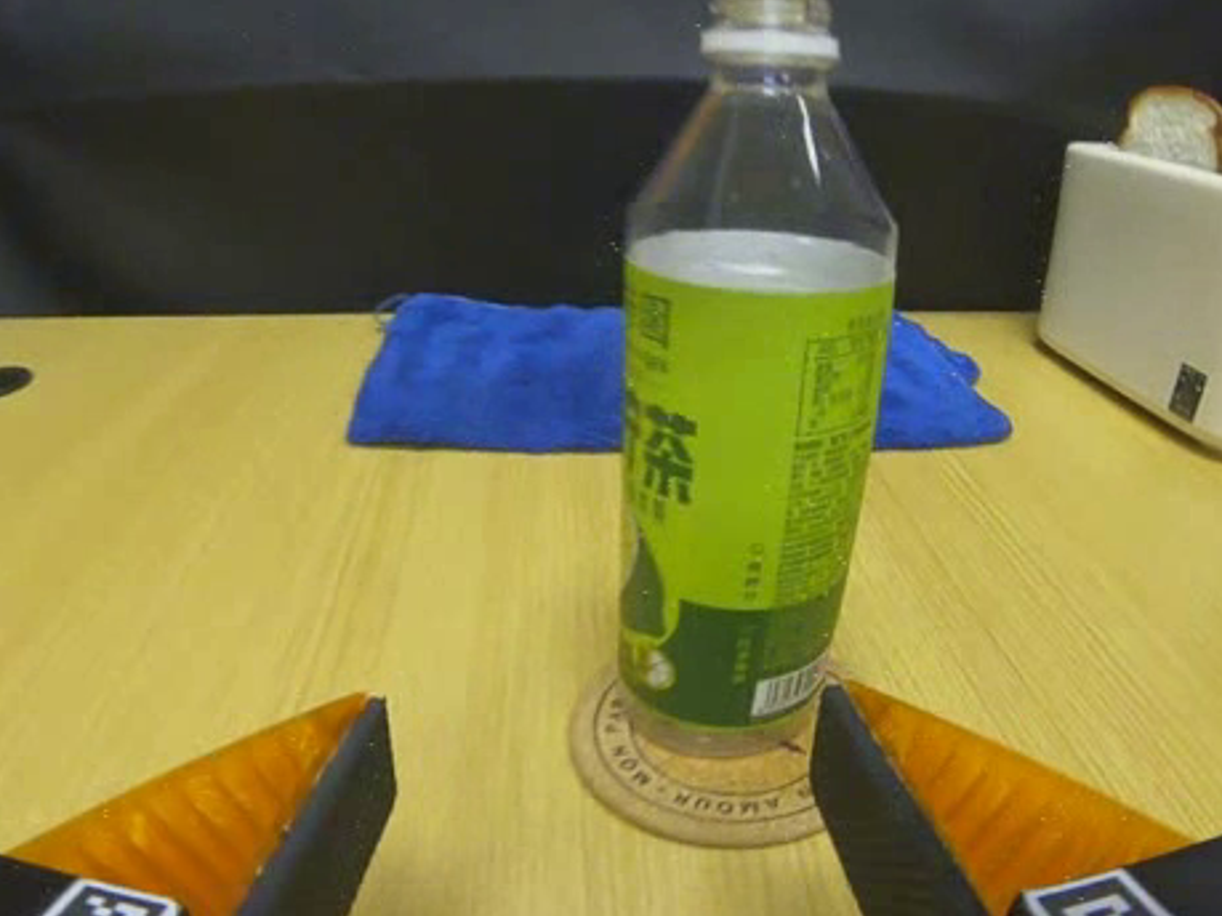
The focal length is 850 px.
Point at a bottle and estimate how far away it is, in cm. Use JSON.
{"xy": [765, 240], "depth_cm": 14.5}
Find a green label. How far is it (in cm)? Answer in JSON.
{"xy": [754, 360], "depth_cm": 14.9}
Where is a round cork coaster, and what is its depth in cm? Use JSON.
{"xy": [706, 800], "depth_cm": 17.8}
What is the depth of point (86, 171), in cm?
51.3
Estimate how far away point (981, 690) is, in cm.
21.3
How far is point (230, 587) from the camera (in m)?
0.26
